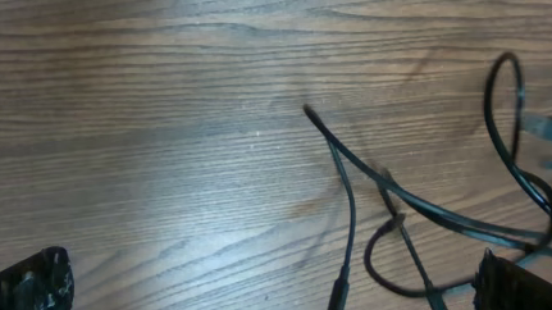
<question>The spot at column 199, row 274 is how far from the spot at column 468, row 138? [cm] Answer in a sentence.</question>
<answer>The real-world distance between the spot at column 468, row 138 and the spot at column 199, row 274 is approximately 24.7 cm.</answer>
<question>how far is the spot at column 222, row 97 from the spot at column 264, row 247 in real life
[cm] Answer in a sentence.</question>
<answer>The estimated distance from the spot at column 222, row 97 to the spot at column 264, row 247 is 13.0 cm.</answer>
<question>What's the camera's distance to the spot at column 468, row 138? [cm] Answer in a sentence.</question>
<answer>The z-distance from the camera to the spot at column 468, row 138 is 34.6 cm.</answer>
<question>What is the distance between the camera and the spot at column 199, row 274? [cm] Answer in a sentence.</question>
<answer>In this image, the depth of the spot at column 199, row 274 is roughly 33.8 cm.</answer>
